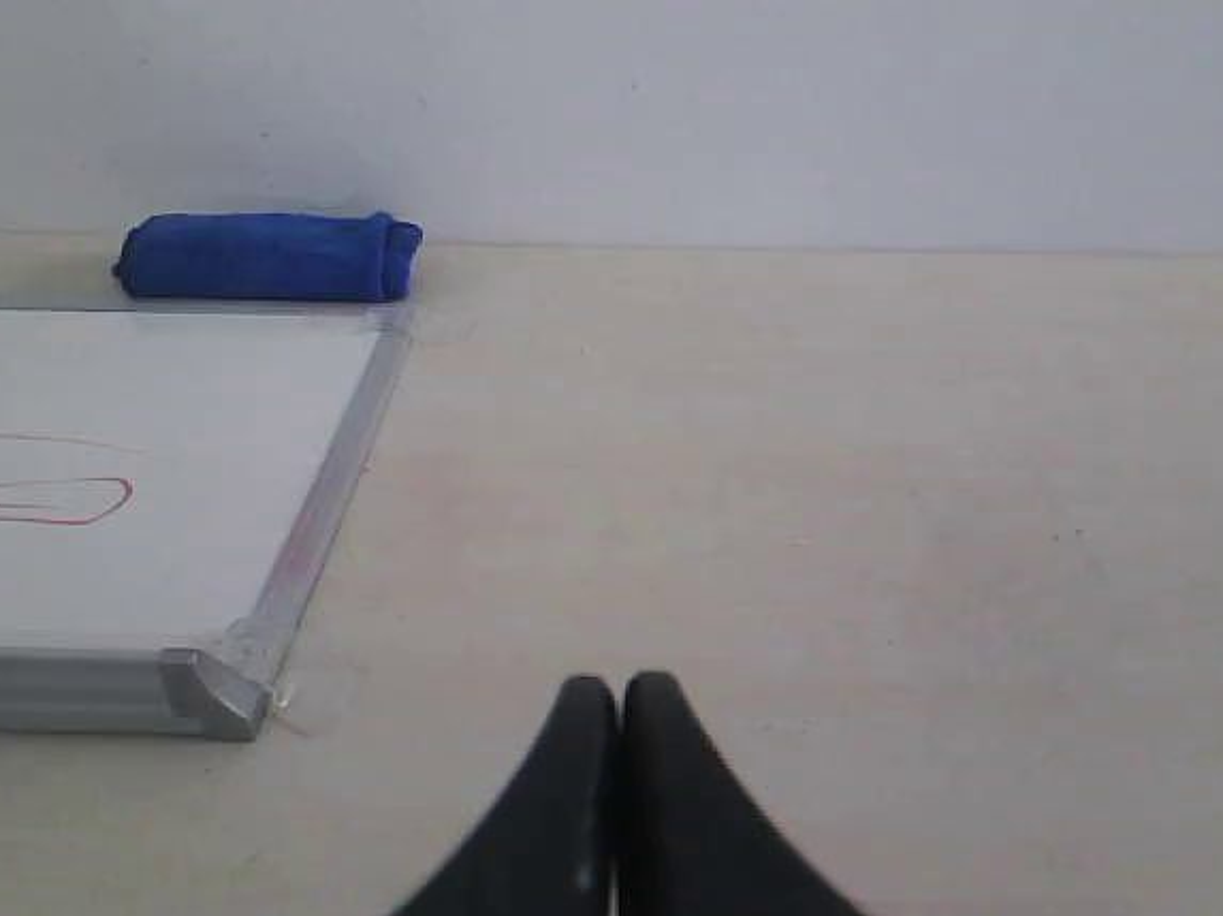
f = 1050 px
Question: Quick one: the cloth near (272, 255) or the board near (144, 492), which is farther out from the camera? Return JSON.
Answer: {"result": "cloth"}

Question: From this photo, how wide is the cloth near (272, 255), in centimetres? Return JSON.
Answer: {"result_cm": 5.0}

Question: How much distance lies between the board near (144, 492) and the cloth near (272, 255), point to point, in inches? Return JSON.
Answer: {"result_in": 7.3}

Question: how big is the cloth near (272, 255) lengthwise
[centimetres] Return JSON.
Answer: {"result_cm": 16.0}

